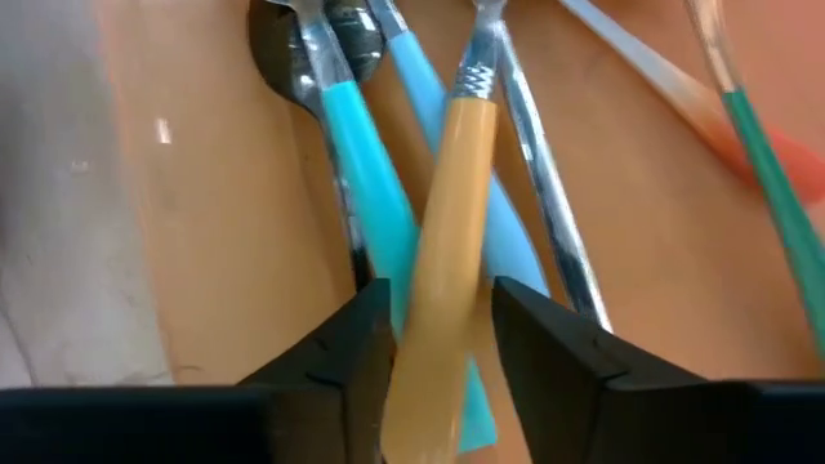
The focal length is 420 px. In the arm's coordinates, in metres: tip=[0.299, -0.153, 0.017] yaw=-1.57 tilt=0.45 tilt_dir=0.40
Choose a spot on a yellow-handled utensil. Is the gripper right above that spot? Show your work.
Yellow-handled utensil: pixel (450, 193)
Where the gripper would land: (450, 300)
Gap right in the image: about 0.001 m
Gap up in the image: about 0.026 m
Image right, in the arm's axes = (cos(yaw), sin(yaw)) = (cos(-1.57), sin(-1.57)) = (0.001, -1.000)
Image up, in the arm's axes = (-sin(yaw), cos(yaw)) = (1.000, 0.001)
Move = gap right * image right + gap up * image up = 0.001 * (0.001, -1.000) + 0.026 * (1.000, 0.001) = (0.026, -0.001) m
Target = tip + move = (0.299, -0.153) + (0.026, -0.001) = (0.325, -0.154) m
Length of the move = sqrt(0.026^2 + (-0.001)^2) = 0.026 m
Lined up (within 0.02 m)? 0.026 >= 0.02, so no
